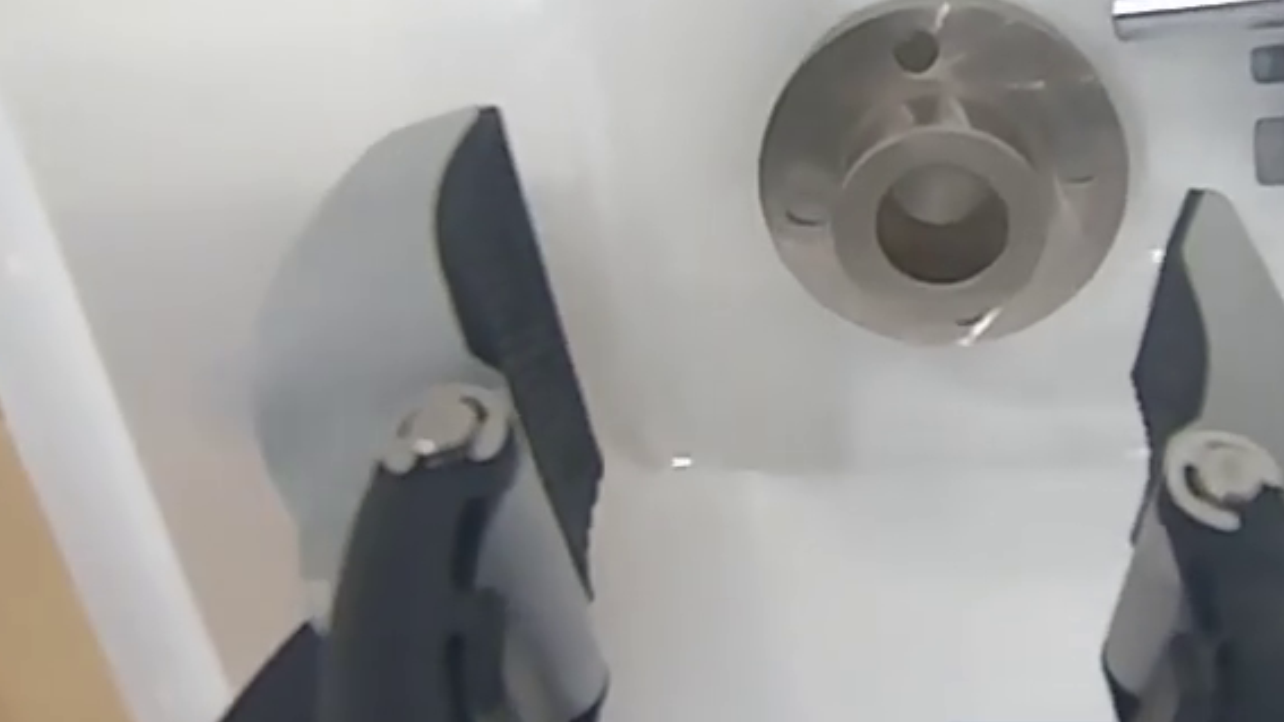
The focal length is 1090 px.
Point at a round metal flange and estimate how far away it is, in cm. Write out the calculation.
Location: (940, 177)
Edges: (759, 167), (1126, 167)
Span in the image = 1126 - 759 = 367 px
True span ~ 5.2 cm
Depth = focal length * true span / span in the image = 1090 * 5.2 / 367 = 15.4 cm
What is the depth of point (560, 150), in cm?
17.0
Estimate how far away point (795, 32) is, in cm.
15.9
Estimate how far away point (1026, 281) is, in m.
0.155
